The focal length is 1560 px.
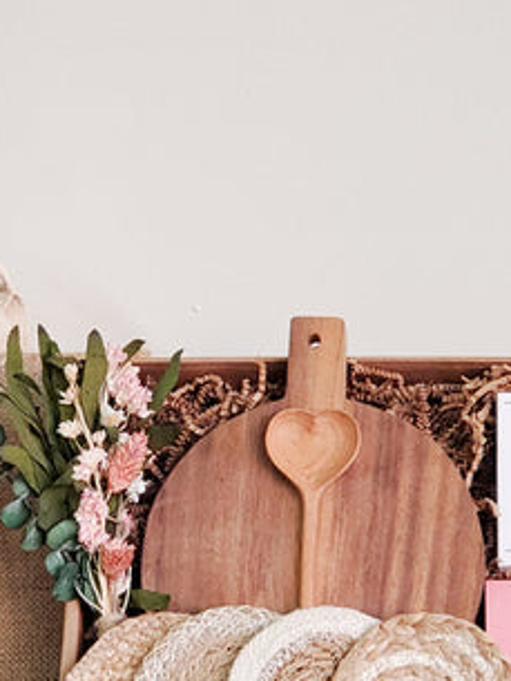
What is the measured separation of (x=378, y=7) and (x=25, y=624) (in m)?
0.43

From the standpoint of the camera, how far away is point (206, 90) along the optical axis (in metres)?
1.00

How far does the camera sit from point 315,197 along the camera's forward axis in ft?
3.19

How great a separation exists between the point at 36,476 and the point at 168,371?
0.28 feet

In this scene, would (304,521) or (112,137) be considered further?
(112,137)

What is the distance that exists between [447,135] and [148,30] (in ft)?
0.66

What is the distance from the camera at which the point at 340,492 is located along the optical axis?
0.78 m

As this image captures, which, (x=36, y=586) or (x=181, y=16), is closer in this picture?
(x=36, y=586)

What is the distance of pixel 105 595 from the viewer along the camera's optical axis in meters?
0.76

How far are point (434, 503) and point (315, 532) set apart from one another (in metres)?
0.06

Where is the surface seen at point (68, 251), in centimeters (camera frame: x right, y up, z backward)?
(-12, 6, -100)

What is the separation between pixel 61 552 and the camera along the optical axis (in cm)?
76

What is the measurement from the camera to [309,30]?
99cm

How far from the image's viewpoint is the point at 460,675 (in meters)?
0.72

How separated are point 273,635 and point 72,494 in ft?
0.42

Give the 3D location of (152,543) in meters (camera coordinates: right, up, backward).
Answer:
(-0.05, -0.10, -0.79)

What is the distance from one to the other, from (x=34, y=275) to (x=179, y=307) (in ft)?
0.32

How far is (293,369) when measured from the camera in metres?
0.79

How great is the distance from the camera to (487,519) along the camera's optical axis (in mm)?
783

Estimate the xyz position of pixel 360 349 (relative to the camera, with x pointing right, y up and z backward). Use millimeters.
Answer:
(63, -6, -953)
